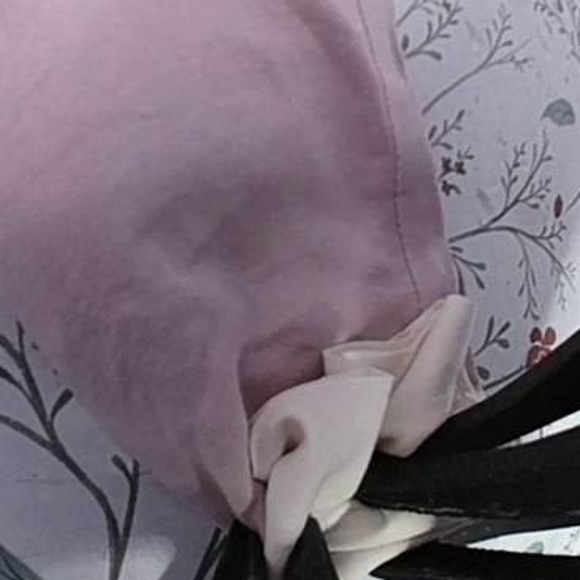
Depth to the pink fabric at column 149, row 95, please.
8.5 cm

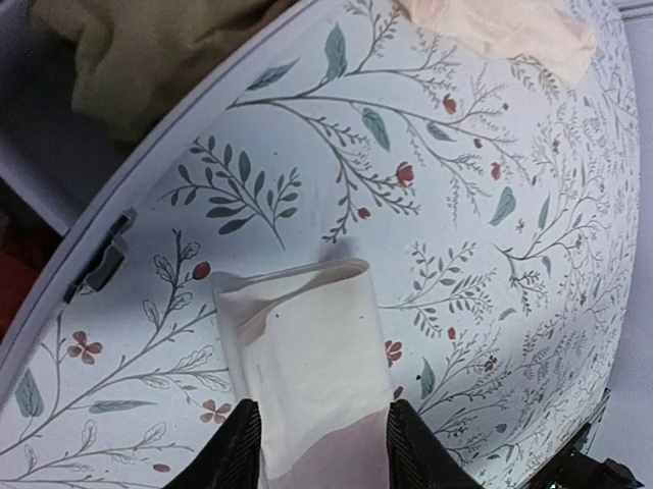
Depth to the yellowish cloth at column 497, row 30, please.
15.0 cm

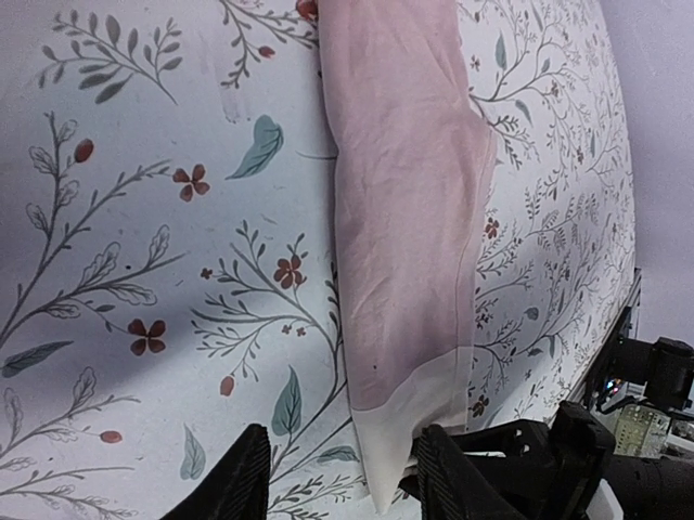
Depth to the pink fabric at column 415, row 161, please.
16.2 cm

